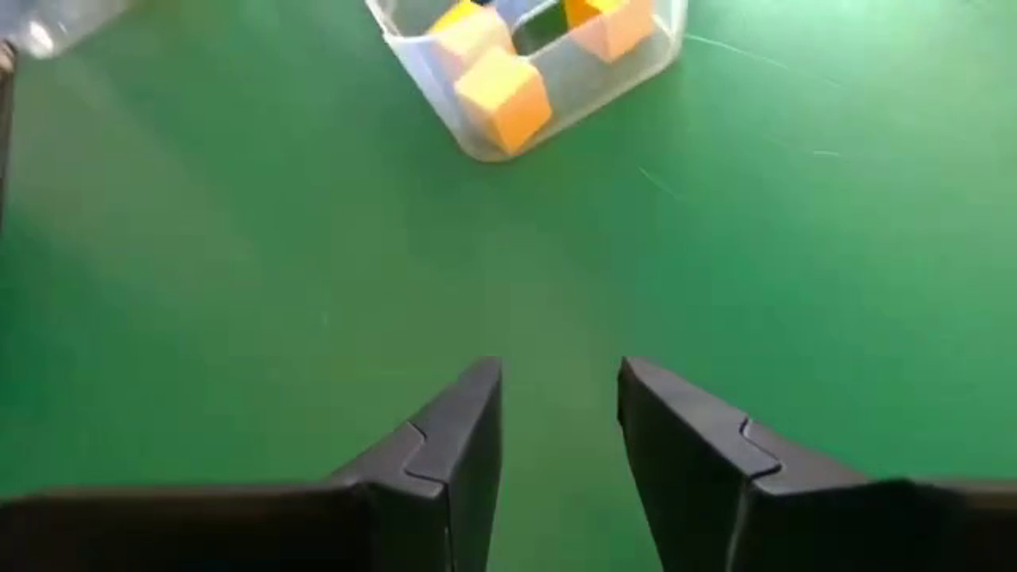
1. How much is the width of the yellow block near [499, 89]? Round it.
3 cm
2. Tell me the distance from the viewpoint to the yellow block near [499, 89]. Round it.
21 cm
